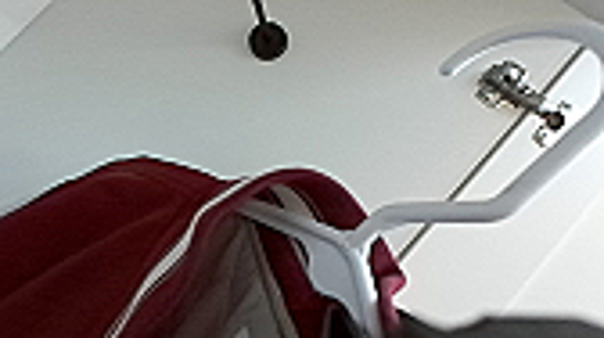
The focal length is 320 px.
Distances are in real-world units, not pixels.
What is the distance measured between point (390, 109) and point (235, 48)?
185mm

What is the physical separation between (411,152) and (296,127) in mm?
125

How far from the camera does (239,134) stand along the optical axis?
351 millimetres

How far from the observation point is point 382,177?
0.34 metres

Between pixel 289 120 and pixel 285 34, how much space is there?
9.8 cm

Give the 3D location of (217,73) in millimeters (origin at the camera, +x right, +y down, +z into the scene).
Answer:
(-89, -116, 359)

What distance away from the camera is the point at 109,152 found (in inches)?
13.83

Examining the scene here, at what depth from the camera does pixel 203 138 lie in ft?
1.15

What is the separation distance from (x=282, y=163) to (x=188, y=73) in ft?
0.48

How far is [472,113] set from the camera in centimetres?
34.7

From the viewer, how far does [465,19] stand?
36.4cm

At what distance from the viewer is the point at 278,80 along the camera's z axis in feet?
1.17

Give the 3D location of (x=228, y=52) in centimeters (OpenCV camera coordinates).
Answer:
(-7.8, -14.1, 36.1)

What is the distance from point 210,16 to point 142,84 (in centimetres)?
11.0

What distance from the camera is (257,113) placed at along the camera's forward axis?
35.3 centimetres

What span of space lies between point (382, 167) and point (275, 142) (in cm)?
11.8

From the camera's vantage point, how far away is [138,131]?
35.4 centimetres

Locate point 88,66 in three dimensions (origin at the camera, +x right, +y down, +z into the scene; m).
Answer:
(-0.239, -0.127, 0.365)
